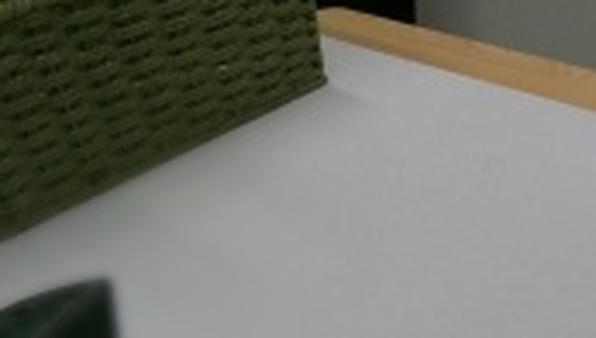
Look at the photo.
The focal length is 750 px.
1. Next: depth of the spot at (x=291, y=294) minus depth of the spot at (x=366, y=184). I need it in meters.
Approximately -0.076 m
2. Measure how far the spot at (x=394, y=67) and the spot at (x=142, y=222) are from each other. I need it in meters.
Approximately 0.236 m
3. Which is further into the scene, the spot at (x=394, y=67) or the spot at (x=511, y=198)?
The spot at (x=394, y=67)
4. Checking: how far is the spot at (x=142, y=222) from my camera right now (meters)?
Approximately 0.447 m
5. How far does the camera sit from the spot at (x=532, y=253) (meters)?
Approximately 0.357 m
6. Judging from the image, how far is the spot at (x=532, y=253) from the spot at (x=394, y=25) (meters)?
Approximately 0.378 m
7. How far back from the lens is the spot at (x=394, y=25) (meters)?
Approximately 0.693 m
